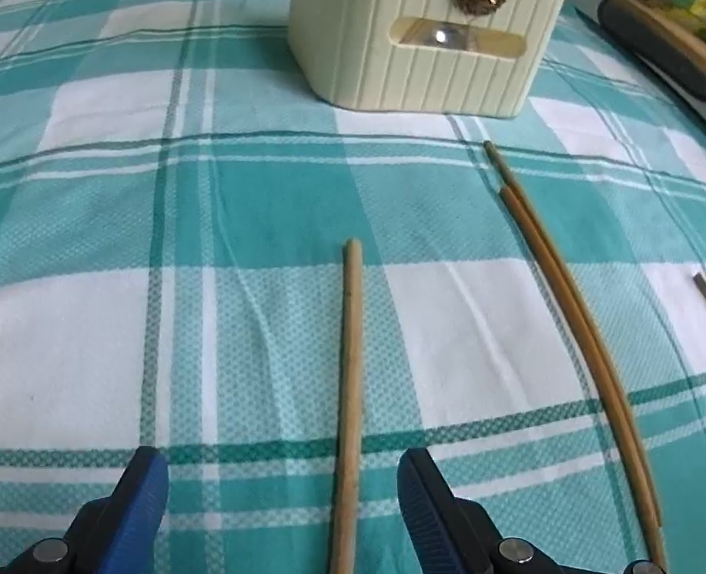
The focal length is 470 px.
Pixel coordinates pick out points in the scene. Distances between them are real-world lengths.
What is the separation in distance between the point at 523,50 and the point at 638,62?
453 mm

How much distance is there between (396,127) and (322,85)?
0.169 ft

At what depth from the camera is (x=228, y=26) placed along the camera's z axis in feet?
1.119

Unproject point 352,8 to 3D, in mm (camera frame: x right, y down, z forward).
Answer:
(5, -152, 228)

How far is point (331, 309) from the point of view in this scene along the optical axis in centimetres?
18.4

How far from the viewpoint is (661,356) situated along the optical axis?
0.677ft

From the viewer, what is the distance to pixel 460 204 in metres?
0.238

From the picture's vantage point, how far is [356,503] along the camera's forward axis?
5.45 inches

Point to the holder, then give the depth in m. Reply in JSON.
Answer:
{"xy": [407, 25], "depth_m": 0.240}

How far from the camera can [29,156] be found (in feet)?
0.696

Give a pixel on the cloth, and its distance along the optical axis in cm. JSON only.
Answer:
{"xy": [53, 287], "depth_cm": 16.6}

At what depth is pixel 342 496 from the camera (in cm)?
13.9

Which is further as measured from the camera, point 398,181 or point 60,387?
point 398,181

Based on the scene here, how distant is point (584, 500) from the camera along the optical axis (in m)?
0.152

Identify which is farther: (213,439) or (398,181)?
(398,181)

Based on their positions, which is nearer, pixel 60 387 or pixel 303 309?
pixel 60 387

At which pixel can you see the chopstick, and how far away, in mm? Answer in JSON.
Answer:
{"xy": [346, 441], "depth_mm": 150}

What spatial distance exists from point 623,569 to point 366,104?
0.272 m

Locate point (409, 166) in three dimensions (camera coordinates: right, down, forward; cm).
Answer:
(3.2, -6.5, 25.1)

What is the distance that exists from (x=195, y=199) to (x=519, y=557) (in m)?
0.191
